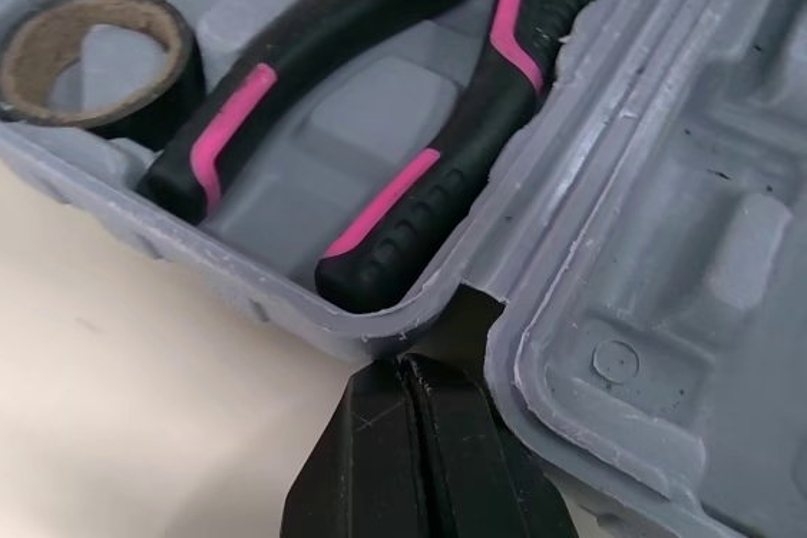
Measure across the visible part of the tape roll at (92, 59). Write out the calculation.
Real size ≈ 4.5 cm
Opposite edges: (6, 42), (204, 81)
Apparent size = √((204 − 6)² + (81 − 42)²) = 202 px
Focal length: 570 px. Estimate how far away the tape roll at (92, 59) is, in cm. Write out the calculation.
Depth = focal length × real size ÷ apparent size = 570 × 4.5 ÷ 202 = 12.7 cm
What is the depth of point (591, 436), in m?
0.073
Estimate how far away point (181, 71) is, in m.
0.118
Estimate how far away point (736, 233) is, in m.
0.100
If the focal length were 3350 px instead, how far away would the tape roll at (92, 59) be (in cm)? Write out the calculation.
Depth = focal length × real size ÷ apparent size = 3350 × 4.5 ÷ 202 = 74.6 cm
